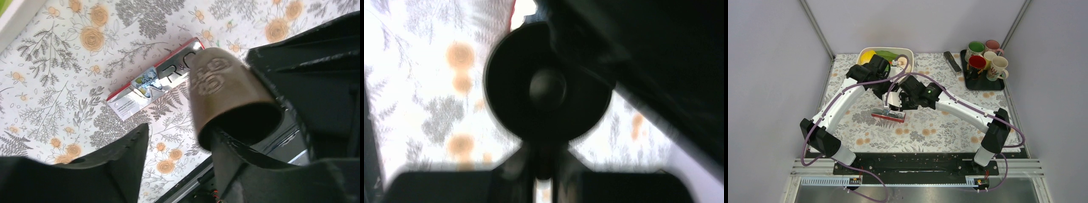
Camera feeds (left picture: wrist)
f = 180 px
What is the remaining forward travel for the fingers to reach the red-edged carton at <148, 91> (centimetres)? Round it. Estimated 13 centimetres.
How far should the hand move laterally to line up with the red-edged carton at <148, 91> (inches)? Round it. Estimate: 2 inches to the left.
